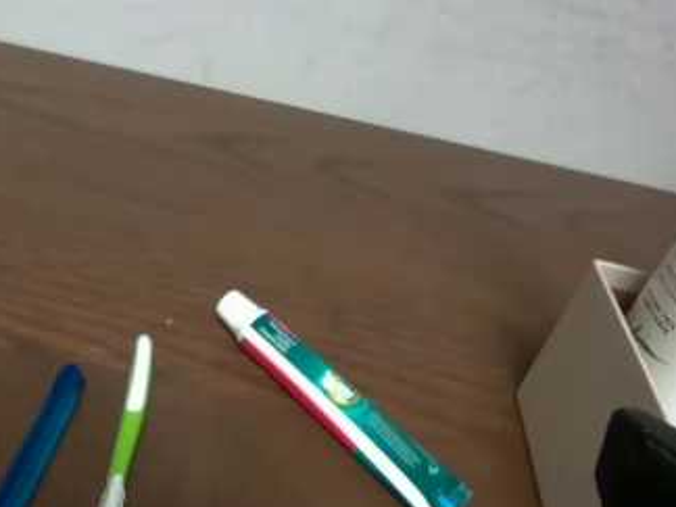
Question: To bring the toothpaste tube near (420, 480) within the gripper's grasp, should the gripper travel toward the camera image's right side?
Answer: Yes

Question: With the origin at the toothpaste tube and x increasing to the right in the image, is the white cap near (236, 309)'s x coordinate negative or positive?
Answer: Negative

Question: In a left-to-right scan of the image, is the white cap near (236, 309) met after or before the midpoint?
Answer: Before

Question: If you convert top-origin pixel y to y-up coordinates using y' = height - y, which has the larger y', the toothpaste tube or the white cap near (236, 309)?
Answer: The white cap

